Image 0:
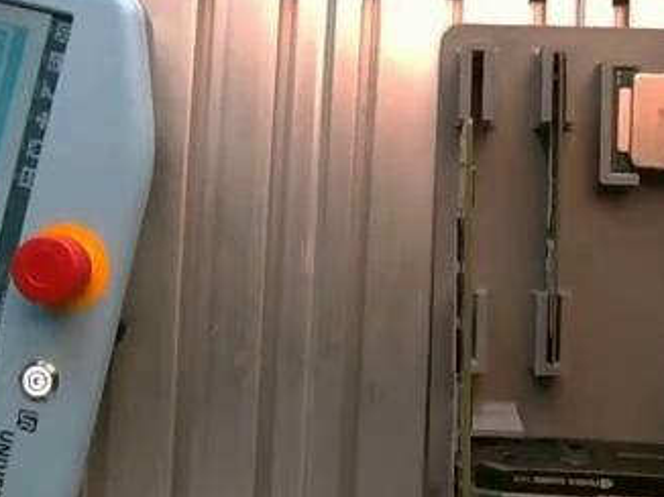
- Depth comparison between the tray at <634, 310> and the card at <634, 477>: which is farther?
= tray
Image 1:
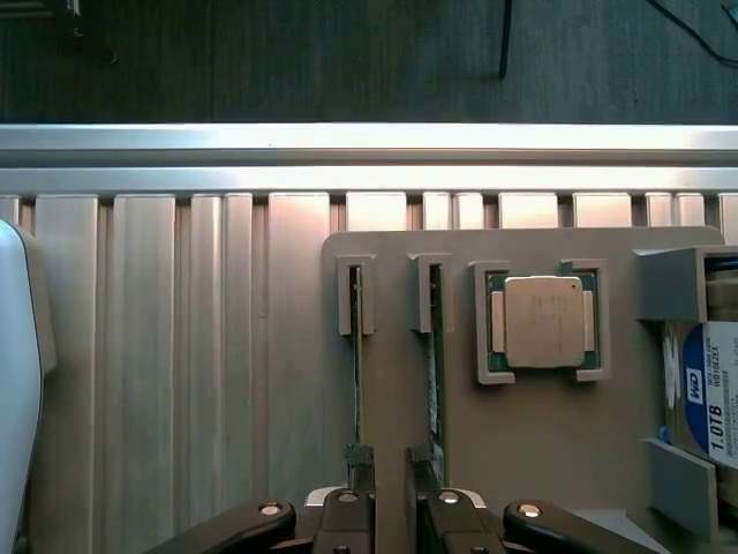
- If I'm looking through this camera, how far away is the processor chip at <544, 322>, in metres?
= 0.213
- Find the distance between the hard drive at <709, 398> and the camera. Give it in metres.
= 0.193
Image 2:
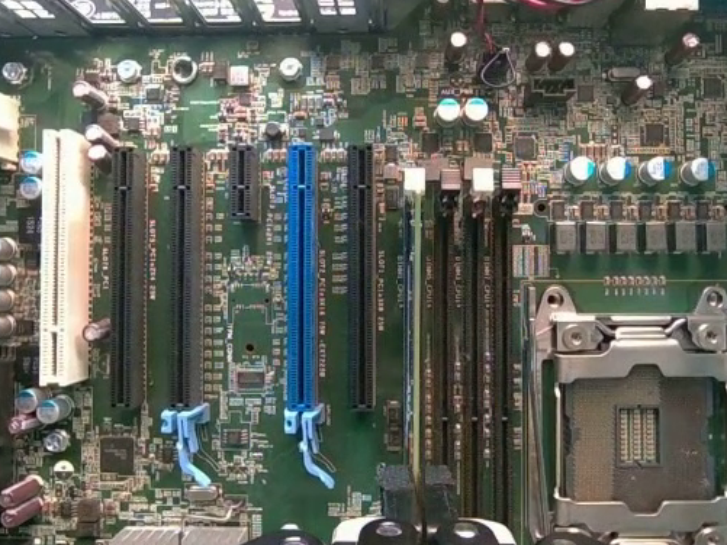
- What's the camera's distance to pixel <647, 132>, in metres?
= 0.198
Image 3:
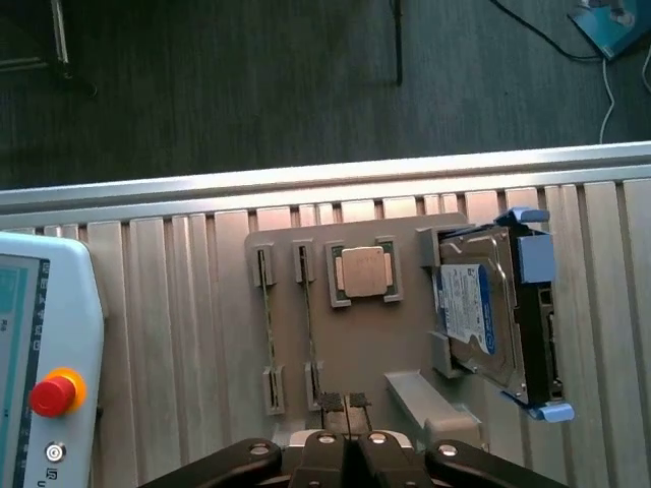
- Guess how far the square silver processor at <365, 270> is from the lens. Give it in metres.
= 0.357
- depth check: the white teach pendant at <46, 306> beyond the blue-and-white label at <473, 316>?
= Yes
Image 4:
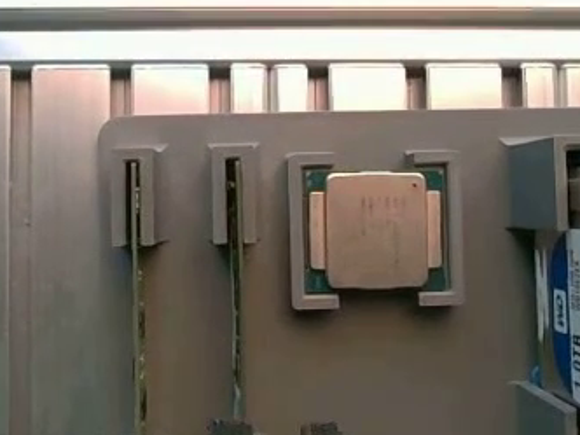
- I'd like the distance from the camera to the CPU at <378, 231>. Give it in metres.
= 0.259
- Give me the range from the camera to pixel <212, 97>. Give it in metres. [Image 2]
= 0.207
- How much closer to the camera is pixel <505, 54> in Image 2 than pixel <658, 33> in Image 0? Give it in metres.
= 0.173
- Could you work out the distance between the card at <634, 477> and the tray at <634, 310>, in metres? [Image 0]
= 0.094
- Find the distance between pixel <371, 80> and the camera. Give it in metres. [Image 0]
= 0.383
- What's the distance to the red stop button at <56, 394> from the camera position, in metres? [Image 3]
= 0.308
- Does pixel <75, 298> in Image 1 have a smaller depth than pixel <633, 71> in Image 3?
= Yes
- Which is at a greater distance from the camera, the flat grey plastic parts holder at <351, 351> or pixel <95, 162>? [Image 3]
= pixel <95, 162>
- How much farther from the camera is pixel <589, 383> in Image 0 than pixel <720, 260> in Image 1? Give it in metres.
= 0.163
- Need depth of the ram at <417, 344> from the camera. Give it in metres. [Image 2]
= 0.193
